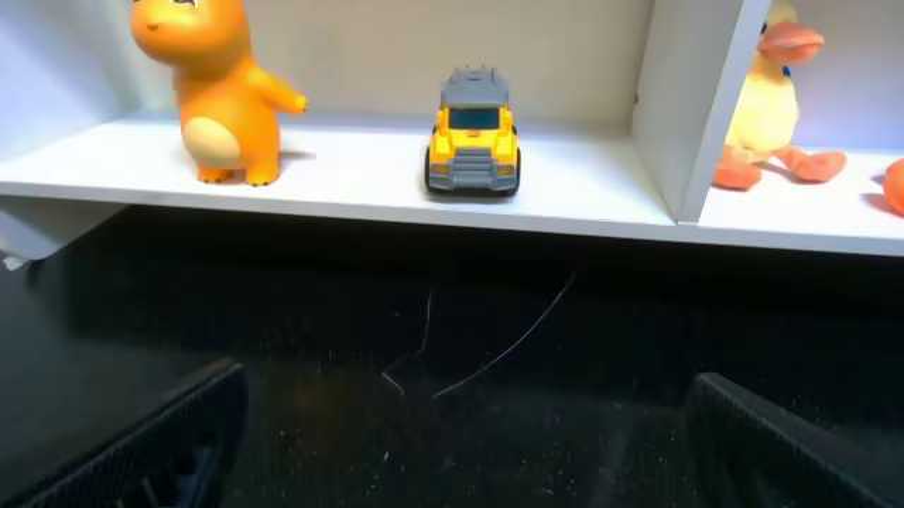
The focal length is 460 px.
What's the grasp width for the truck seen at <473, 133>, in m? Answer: 0.052 meters
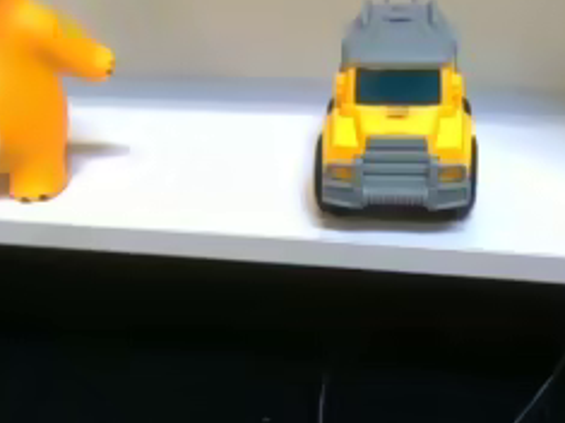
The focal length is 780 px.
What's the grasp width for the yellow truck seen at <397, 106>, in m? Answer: 0.052 meters
